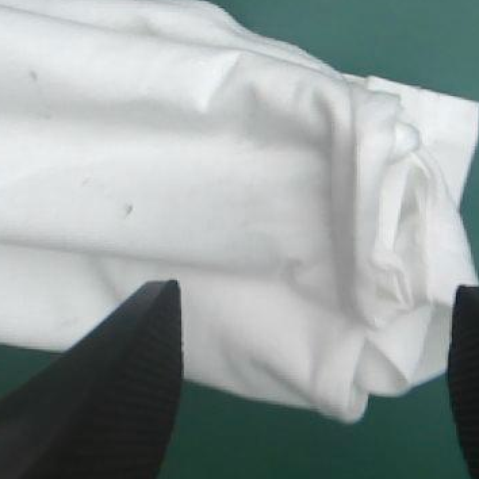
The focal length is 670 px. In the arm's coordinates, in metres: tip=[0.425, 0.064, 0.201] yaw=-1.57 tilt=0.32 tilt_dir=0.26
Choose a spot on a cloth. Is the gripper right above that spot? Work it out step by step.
Cloth: at (83, 146)
Where the gripper would land: (332, 256)
Gap right in the picture ≈ -0.076 m
Gap up in the picture ≈ 0.029 m
Picture right, in the arm's axes = (cos(yaw), sin(yaw)) = (cos(-1.57), sin(-1.57)) = (0.001, -1.000)
Picture up, in the arm's axes = (-sin(yaw), cos(yaw)) = (1.000, 0.001)
Move = gap right * picture right + gap up * picture up = -0.076 * (0.001, -1.000) + 0.029 * (1.000, 0.001) = (0.029, 0.076) m
Goal = tip + move = (0.425, 0.064) + (0.029, 0.076) = (0.454, 0.140) m
Length of the move = sqrt(0.029^2 + 0.076^2) = 0.081 m
Lined up (within 0.02 m)? 0.081 >= 0.02, so no
